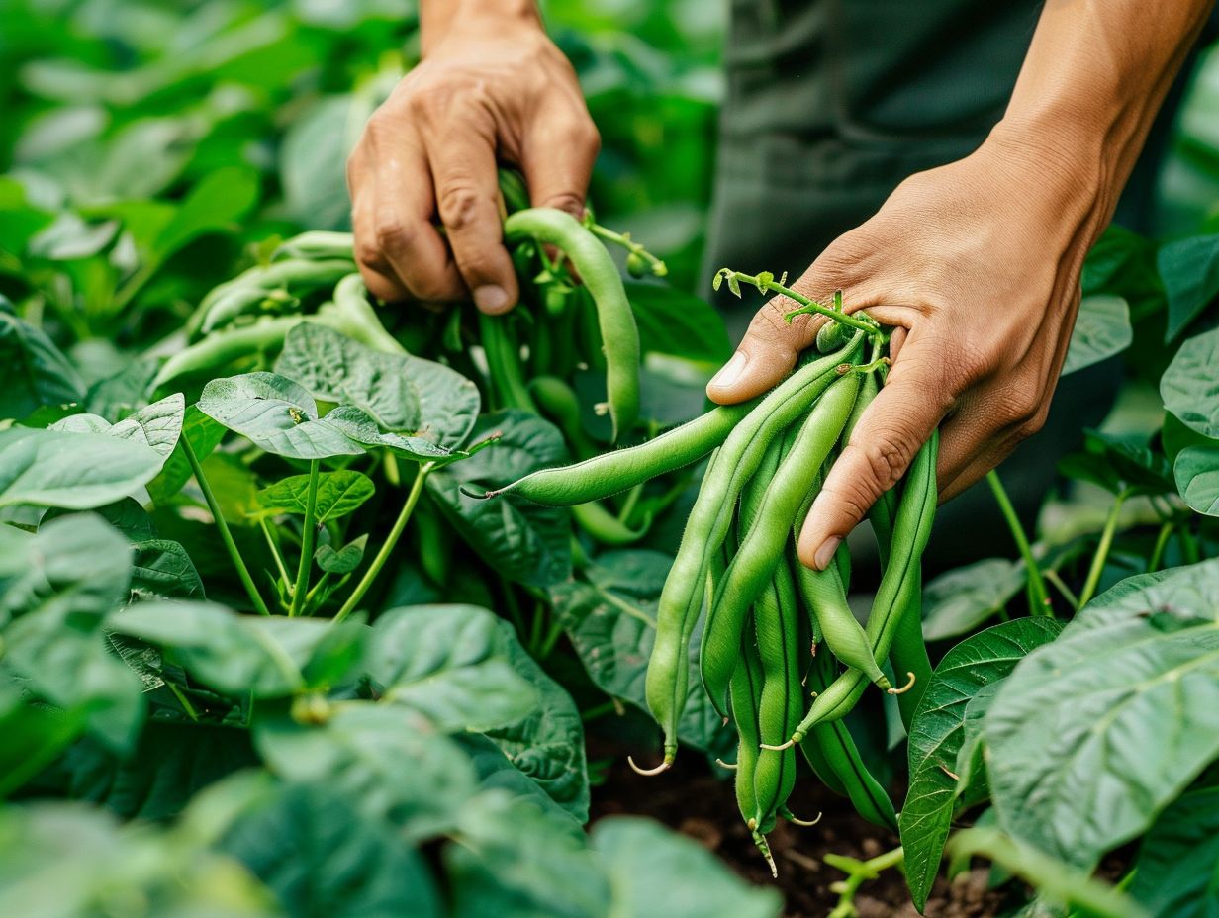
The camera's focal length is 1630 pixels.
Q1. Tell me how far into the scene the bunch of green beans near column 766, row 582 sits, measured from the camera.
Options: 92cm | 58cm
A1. 58cm

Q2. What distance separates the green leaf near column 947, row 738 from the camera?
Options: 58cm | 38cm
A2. 58cm

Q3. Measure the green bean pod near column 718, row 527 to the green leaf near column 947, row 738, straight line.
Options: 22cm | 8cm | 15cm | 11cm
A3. 11cm

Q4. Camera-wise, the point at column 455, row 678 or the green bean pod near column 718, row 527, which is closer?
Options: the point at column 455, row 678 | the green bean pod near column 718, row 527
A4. the point at column 455, row 678

